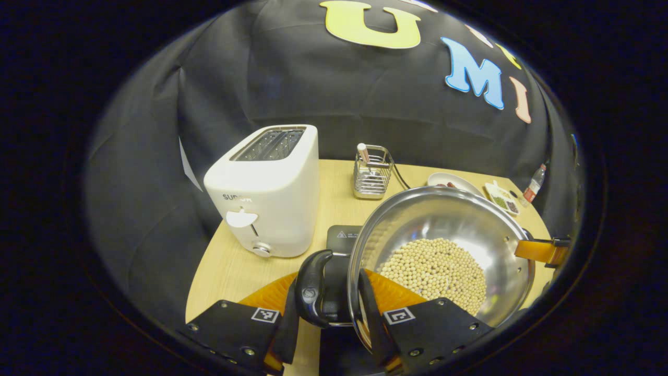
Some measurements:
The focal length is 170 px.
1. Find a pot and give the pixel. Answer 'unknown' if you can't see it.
(443, 250)
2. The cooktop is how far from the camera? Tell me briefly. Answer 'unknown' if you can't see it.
245 mm from the camera.
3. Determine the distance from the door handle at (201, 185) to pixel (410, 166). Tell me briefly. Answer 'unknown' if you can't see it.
unknown
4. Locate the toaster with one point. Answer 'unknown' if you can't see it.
(268, 192)
